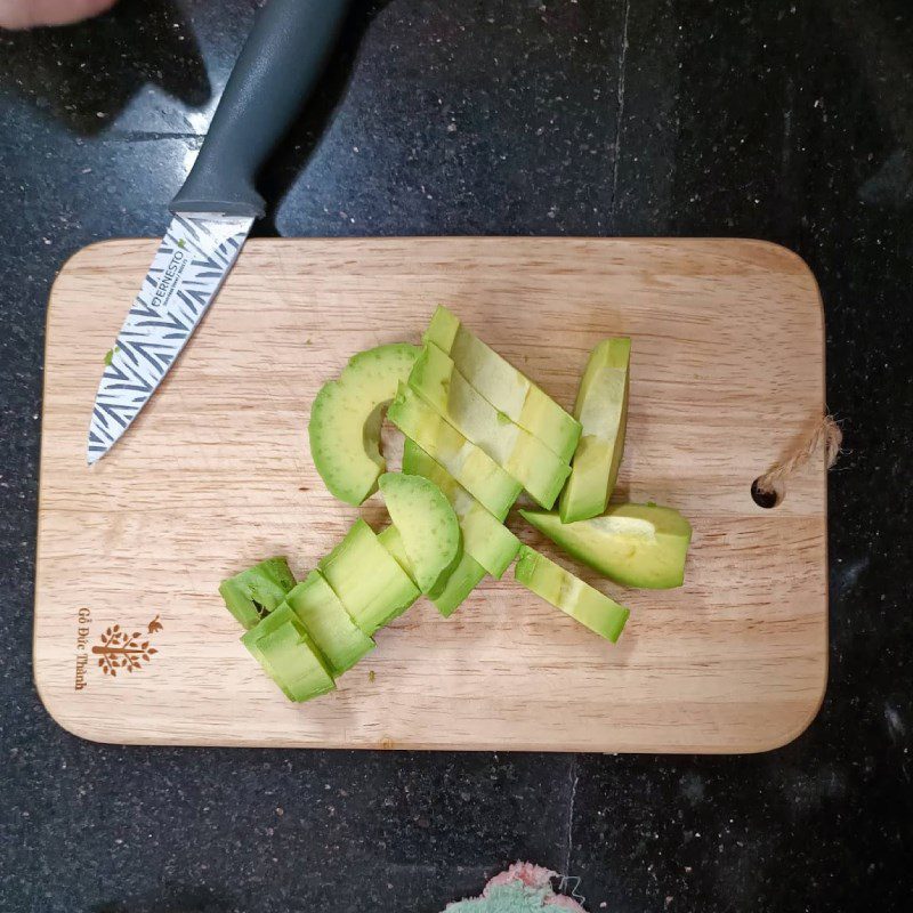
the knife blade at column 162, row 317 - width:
21 millimetres
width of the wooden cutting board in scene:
170 millimetres
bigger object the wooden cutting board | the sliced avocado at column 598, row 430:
The wooden cutting board
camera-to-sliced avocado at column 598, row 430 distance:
395 millimetres
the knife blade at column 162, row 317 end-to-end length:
92 millimetres
